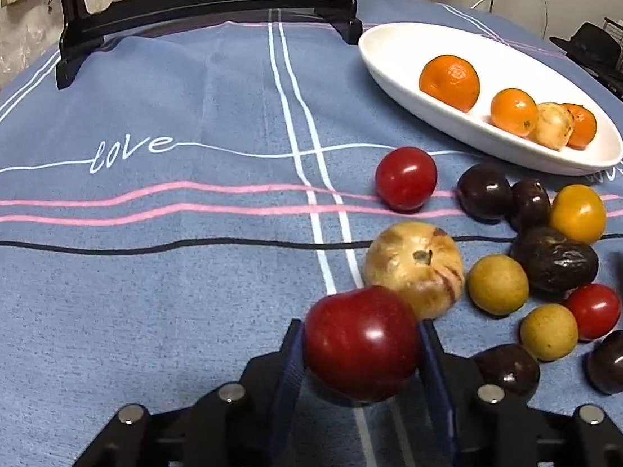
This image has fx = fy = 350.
Which is closer: the white plate at (395,51), the tomato at (405,173)?
A) the white plate B) the tomato
B)
need width of the tomato at (405,173)
A) 3.0 centimetres B) 1.4 centimetres
A)
